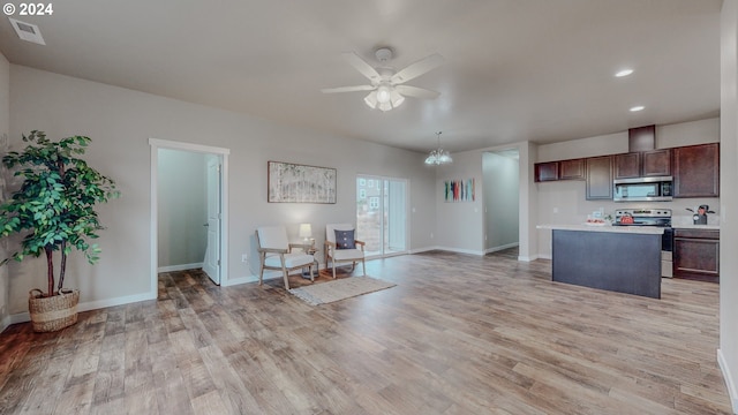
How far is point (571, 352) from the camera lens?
7.99ft

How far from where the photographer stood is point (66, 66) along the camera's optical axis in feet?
10.0

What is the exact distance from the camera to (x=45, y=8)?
86.0 inches

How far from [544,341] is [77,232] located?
4.60 metres

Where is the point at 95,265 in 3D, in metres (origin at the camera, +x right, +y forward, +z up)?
(-3.24, 3.43, -0.69)

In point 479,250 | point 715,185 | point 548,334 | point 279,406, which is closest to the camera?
point 279,406

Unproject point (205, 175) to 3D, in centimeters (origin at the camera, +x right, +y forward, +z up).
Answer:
(-321, 570, 62)

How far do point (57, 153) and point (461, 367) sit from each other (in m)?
4.28

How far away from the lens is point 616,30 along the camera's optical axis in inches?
95.6

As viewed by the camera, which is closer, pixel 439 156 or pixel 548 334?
pixel 548 334

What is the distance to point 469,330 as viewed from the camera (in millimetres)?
2871

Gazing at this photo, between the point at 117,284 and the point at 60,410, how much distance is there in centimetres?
221

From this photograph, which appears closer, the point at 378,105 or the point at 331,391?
the point at 331,391

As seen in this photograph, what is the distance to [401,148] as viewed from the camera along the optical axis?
7160 millimetres

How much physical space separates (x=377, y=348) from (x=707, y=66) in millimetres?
4406

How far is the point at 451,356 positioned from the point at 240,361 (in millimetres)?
1704

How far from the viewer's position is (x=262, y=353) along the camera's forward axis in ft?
7.99

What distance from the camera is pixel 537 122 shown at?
5.04 metres

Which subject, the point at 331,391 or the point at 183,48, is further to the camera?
the point at 183,48

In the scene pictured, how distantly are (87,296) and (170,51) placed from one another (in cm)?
297

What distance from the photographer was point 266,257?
4527 millimetres

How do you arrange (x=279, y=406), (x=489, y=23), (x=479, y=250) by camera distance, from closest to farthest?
(x=279, y=406) < (x=489, y=23) < (x=479, y=250)

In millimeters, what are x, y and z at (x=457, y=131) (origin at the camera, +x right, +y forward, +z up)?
(1712, 5621, 1466)
